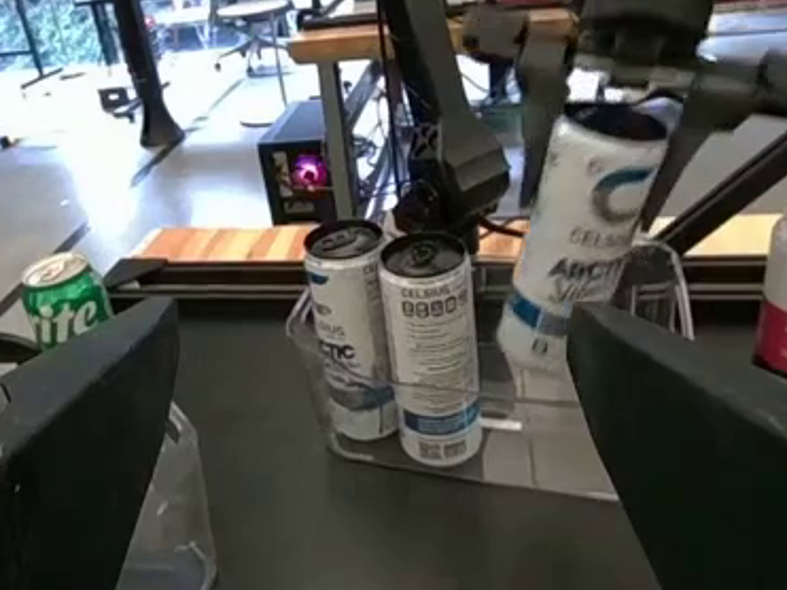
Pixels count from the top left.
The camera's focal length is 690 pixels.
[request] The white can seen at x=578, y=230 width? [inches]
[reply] Approximately 2 inches
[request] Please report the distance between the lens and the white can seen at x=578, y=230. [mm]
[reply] Approximately 362 millimeters
